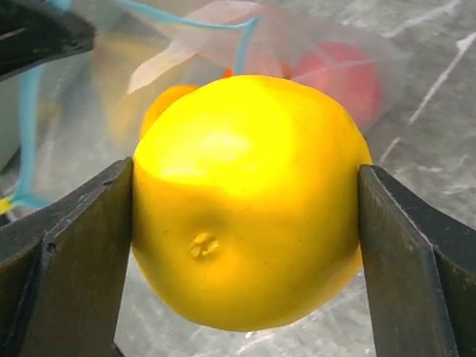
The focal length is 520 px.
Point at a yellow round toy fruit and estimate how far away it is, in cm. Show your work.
Location: (249, 157)
Endpoints: (245, 329), (255, 76)
Size in pixels = sqrt((255 - 245)^2 + (329 - 76)^2) = 253 px
Actual size: about 6.9 cm
Distance = focal length * actual size / size in pixels = 520 * 6.9 / 253 = 14.2 cm
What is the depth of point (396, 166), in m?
0.442
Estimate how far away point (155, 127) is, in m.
0.144
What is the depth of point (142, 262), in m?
0.141
